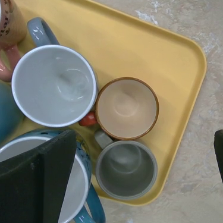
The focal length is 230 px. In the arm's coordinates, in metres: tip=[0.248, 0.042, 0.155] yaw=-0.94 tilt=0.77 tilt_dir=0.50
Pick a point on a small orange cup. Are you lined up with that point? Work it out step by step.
Small orange cup: pixel (127, 109)
Where the gripper would land if it went straight down: (132, 108)
Offset right in the image ≈ -0.005 m
Offset up in the image ≈ -0.001 m
Image right, in the arm's axes = (cos(yaw), sin(yaw)) = (cos(-0.94), sin(-0.94)) = (0.590, -0.808)
Image up, in the arm's axes = (-sin(yaw), cos(yaw)) = (0.808, 0.590)
Move = offset right × image right + offset up × image up = -0.005 × (0.590, -0.808) + (-0.001) × (0.808, 0.590) = (-0.004, 0.003) m
Target = tip + move = (0.248, 0.042) + (-0.004, 0.003) = (0.244, 0.045) m
Distance to move = √((-0.004)² + 0.003²) = 0.005 m
Lined up (within 0.02 m)? 0.005 < 0.02, so yes
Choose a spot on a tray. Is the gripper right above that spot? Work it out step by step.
Tray: pixel (178, 53)
Where the gripper would land if it went straight down: (132, 108)
Offset right in the image ≈ 0.060 m
Offset up in the image ≈ 0.067 m
Image right, in the arm's axes = (cos(yaw), sin(yaw)) = (cos(-0.94), sin(-0.94)) = (0.590, -0.808)
Image up, in the arm's axes = (-sin(yaw), cos(yaw)) = (0.808, 0.590)
Move = offset right × image right + offset up × image up = 0.060 × (0.590, -0.808) + 0.067 × (0.808, 0.590) = (0.090, -0.009) m
Target = tip + move = (0.248, 0.042) + (0.090, -0.009) = (0.338, 0.033) m
Distance to move = √(0.090² + (-0.009)²) = 0.090 m
Lined up (within 0.02 m)? 0.090 ≥ 0.02, so no
